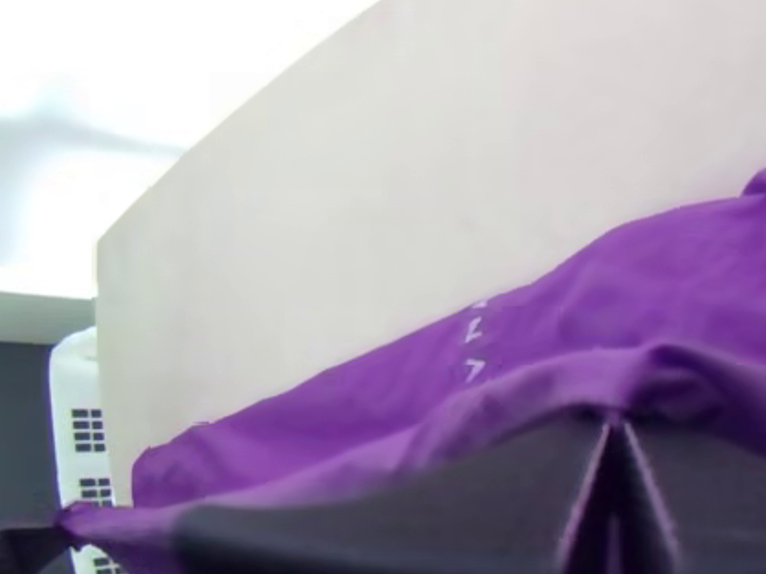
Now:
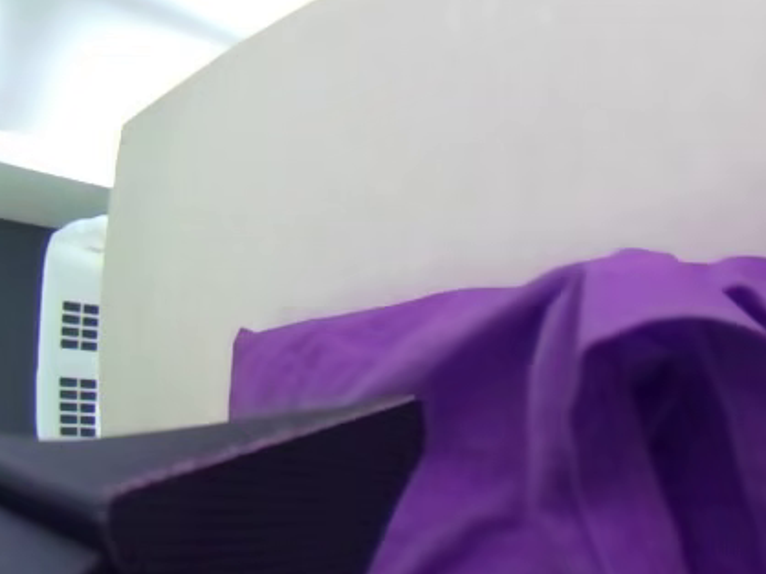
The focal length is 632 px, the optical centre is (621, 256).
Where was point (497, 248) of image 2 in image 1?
[369, 309]
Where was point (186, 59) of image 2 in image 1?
[140, 178]
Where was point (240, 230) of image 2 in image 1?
[199, 322]
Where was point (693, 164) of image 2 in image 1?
[487, 220]
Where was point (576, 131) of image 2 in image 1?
[408, 207]
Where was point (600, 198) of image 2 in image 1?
[429, 259]
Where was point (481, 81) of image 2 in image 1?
[344, 176]
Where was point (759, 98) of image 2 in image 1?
[528, 156]
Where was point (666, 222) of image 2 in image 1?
[474, 270]
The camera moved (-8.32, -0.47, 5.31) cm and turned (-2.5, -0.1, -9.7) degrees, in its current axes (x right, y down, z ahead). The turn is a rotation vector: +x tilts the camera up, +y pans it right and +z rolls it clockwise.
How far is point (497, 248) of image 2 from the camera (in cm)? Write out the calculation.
In image 1: (369, 309)
Lens distortion: too large to triangulate
Depth ≈ 26.7 cm
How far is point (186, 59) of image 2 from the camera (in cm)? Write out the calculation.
In image 1: (140, 178)
Lens distortion: too large to triangulate
Depth ≈ 52.3 cm
